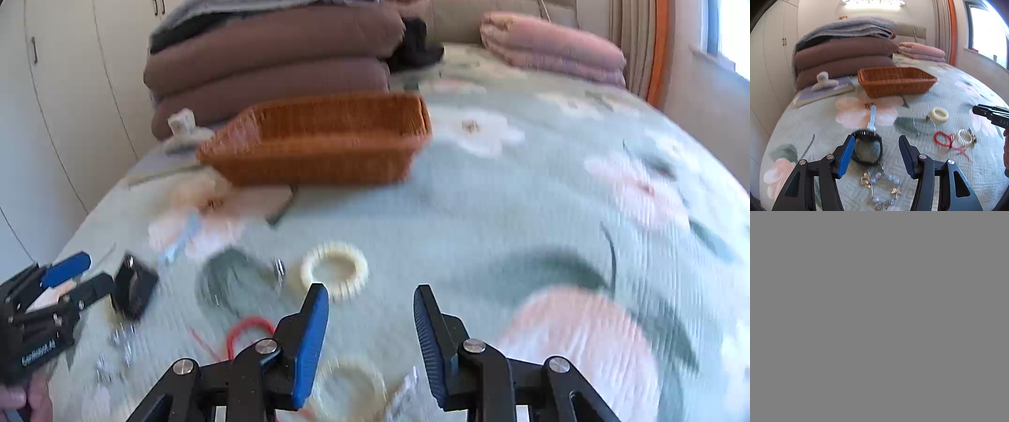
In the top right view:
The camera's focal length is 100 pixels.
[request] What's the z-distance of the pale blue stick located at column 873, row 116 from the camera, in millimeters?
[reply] It's 242 mm away.
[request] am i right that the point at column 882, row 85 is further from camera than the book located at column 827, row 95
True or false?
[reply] false
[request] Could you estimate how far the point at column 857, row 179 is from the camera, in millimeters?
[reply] The depth is 136 mm.
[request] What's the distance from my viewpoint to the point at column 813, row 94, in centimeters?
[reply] It's about 36.1 cm away.
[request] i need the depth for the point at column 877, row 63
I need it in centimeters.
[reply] It's roughly 52.5 cm from the lens.
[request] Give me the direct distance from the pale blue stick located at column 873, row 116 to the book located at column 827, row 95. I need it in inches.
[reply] Looks like 9.0 in.
